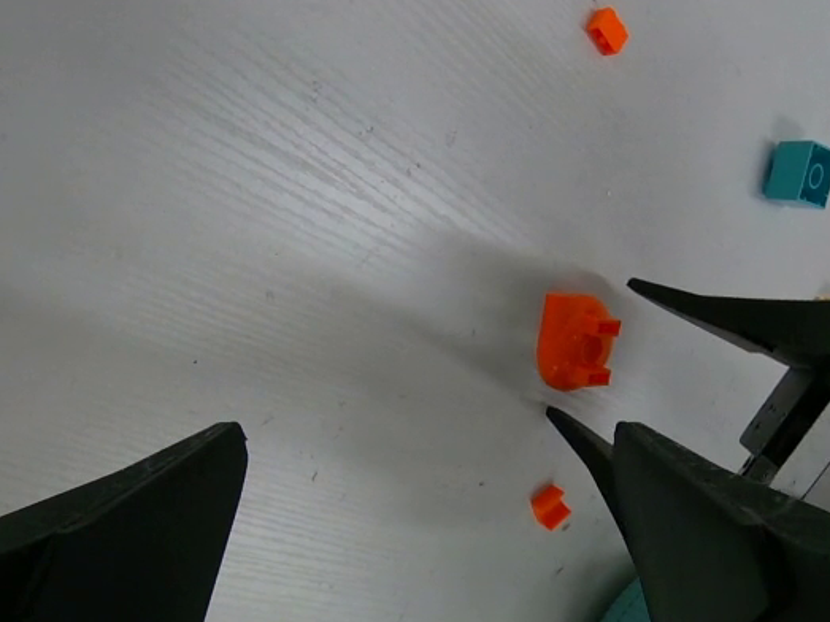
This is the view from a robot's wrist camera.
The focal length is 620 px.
Would the teal lego at (802,170) survive a crop that discards the right half of the image?
1. yes
2. no
2

To keep a tool well away from the orange round lego at (580,332), on which side of the teal lego at (802,170) should it wait, right or left in the image?
1. right
2. left
1

In the camera image, if the gripper moves a little to the right, is it moving toward or away from the tiny orange plastic brick at (605,27)?
1. toward
2. away from
1

In OpenGL-style texture coordinates with v = 0 at the bottom of the image, which has the smaller v, the orange round lego at (580,332) or the tiny orange plastic brick at (605,27)?
1. the tiny orange plastic brick
2. the orange round lego
2

